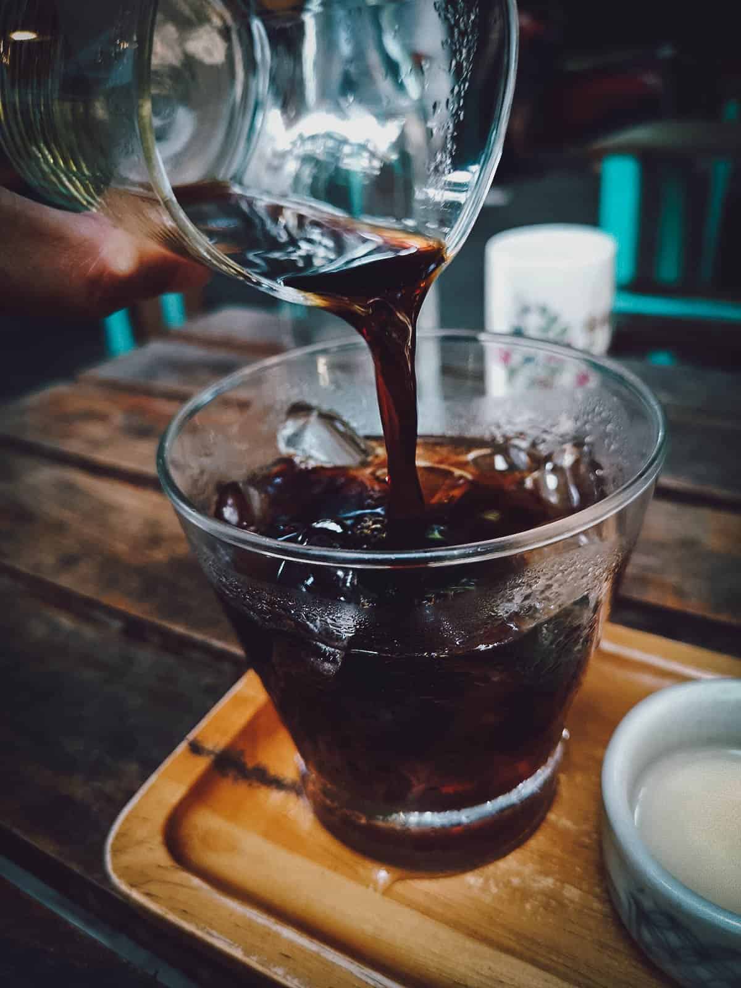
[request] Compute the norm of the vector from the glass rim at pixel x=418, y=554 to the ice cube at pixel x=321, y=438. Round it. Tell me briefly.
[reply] Close to 0.08 m.
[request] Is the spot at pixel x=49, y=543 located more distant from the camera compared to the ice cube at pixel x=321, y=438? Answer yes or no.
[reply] Yes
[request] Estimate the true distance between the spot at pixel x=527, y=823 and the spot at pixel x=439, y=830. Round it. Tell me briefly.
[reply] Around 0.02 m.
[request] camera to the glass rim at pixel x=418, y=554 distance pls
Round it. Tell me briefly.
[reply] Roughly 0.19 m from the viewpoint.
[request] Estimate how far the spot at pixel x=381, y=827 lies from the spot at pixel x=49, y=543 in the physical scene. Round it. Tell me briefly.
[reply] Somewhere around 0.15 m.
